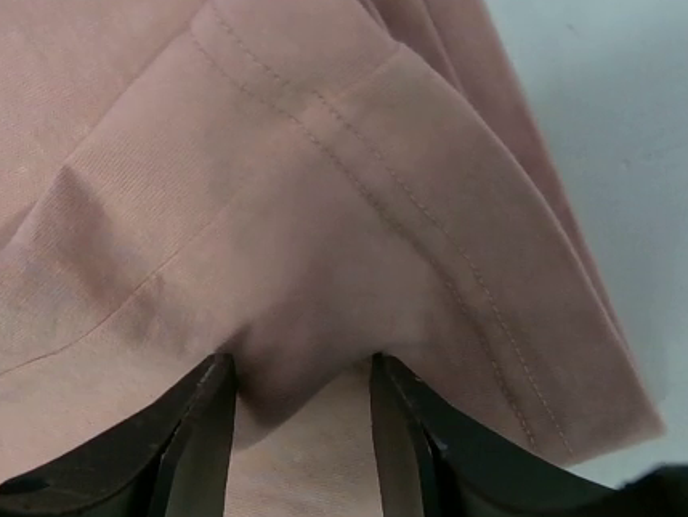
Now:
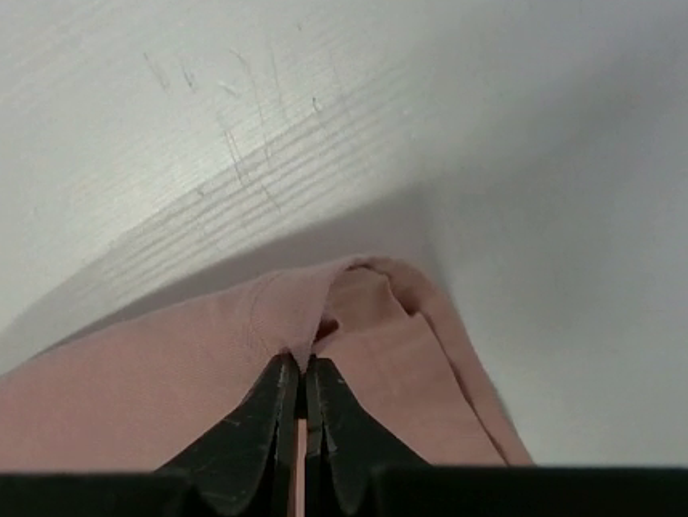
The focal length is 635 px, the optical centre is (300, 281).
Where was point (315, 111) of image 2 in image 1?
out of view
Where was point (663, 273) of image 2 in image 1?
out of view
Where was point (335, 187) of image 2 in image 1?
out of view
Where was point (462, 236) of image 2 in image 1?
out of view
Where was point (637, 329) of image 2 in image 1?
out of view
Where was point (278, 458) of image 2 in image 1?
on the gripper
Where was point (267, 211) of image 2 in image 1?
out of view
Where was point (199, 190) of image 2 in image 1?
out of view
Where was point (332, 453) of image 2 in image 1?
on the gripper
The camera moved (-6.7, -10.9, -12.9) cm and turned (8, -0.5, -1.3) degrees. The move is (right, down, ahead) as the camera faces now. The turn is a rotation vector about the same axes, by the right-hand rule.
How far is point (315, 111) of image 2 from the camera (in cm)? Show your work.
In image 1: out of view, so can't triangulate
Estimated depth ≈ 23.0 cm
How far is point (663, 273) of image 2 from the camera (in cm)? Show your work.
In image 1: out of view, so can't triangulate
Estimated depth ≈ 22.5 cm
